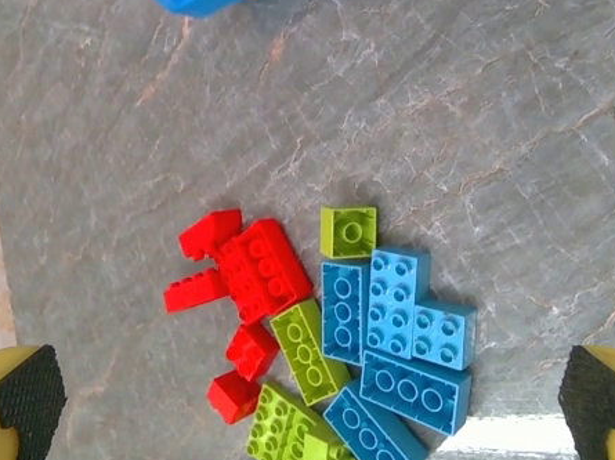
To increase the gap between the short blue brick at column 344, row 285 and the light blue brick at column 445, row 336 by moving only the short blue brick at column 344, row 285, do I sweep it left or right in the image?
=> left
Hauling the short blue brick at column 344, row 285 over to the light blue brick at column 445, row 336, which side of the short blue brick at column 344, row 285 is the leading side, left or right?
=> right
